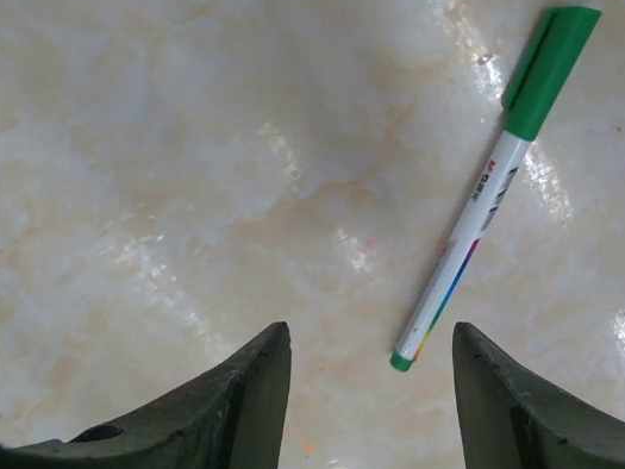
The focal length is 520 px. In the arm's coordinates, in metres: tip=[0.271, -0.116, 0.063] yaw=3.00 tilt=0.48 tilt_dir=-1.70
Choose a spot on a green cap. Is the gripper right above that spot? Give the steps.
Green cap: pixel (566, 24)
Going straight down, the gripper lands at: (376, 262)
Offset right in the image ≈ 0.057 m
Offset up in the image ≈ 0.083 m
Image right, in the arm's axes = (cos(yaw), sin(yaw)) = (cos(3.00), sin(3.00)) = (-0.990, 0.141)
Image up, in the arm's axes = (-sin(yaw), cos(yaw)) = (-0.141, -0.990)
Move = offset right × image right + offset up × image up = 0.057 × (-0.990, 0.141) + 0.083 × (-0.141, -0.990) = (-0.068, -0.074) m
New position = tip + move = (0.271, -0.116) + (-0.068, -0.074) = (0.203, -0.190) m
Length of the move = √((-0.068)² + (-0.074)²) = 0.100 m
Lined up (within 0.02 m)? 0.100 ≥ 0.02, so no
